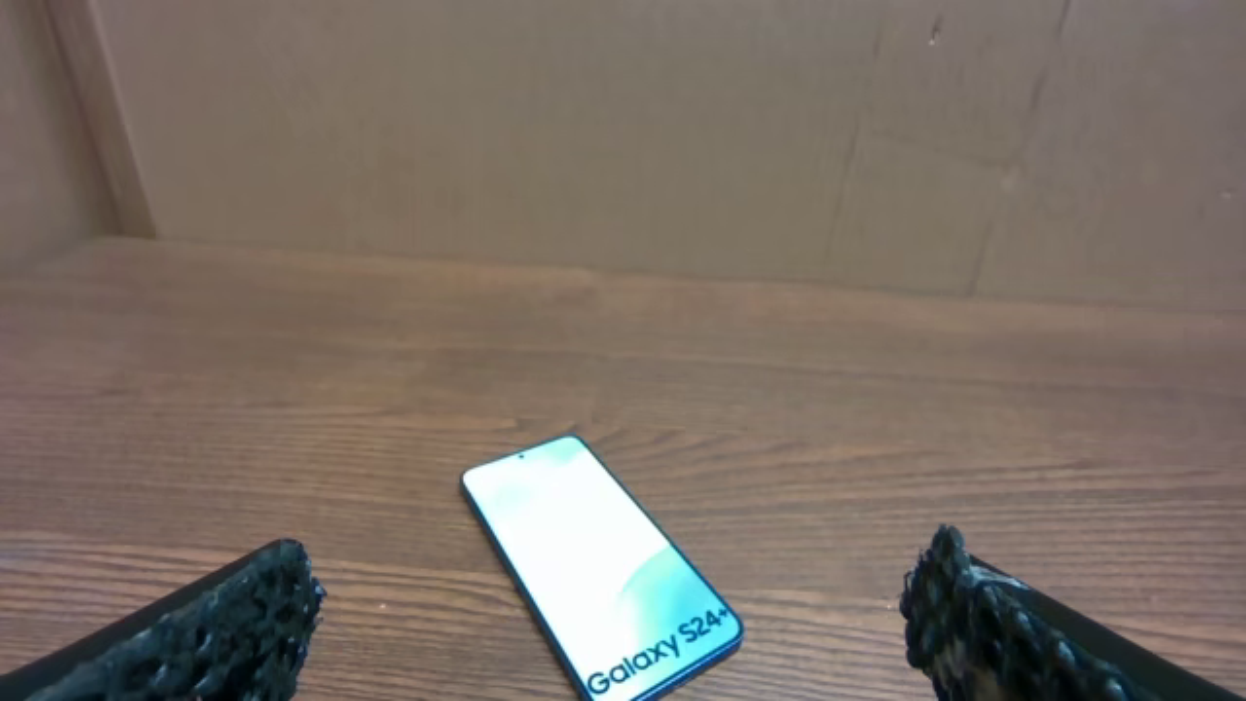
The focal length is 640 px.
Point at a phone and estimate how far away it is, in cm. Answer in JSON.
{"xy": [637, 622], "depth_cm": 27.1}
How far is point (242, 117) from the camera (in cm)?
57.1
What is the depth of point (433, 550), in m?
0.311
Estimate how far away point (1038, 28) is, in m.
0.509
